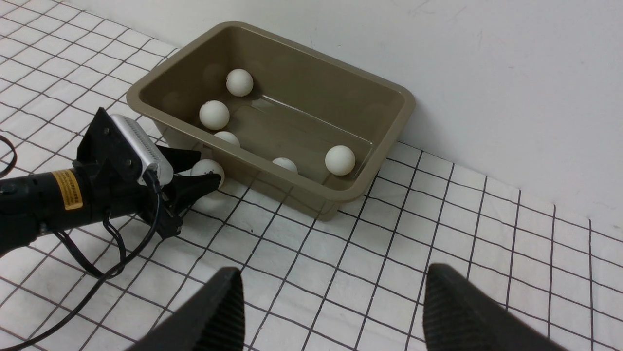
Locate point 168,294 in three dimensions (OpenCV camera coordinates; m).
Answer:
(-0.164, 0.119, 0.476)

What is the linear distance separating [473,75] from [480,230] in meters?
0.199

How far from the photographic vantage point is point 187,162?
53.0 cm

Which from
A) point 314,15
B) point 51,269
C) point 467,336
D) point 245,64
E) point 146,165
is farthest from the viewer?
point 245,64

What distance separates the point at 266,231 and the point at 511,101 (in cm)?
34.5

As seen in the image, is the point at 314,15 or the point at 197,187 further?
the point at 314,15

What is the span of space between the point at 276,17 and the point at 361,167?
0.245 m

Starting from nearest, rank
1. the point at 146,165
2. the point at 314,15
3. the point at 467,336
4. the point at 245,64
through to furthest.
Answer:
1. the point at 467,336
2. the point at 146,165
3. the point at 314,15
4. the point at 245,64

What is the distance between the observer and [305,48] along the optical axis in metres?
0.630

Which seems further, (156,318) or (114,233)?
(114,233)

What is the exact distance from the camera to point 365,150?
0.644m

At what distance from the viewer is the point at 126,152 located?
417 millimetres

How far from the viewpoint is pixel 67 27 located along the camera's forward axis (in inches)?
29.72

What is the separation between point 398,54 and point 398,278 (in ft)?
0.939

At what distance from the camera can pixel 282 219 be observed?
0.554 m

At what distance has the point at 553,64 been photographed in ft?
1.646

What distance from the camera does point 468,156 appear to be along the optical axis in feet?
2.092

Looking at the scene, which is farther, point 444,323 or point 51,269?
point 51,269

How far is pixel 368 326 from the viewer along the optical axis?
47.7 centimetres

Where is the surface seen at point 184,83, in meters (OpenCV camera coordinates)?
(-0.185, -0.135, 0.599)

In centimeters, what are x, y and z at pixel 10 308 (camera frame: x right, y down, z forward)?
(-31.6, 12.8, 44.9)

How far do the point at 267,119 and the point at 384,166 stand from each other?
0.617 feet

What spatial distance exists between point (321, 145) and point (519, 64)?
0.274m
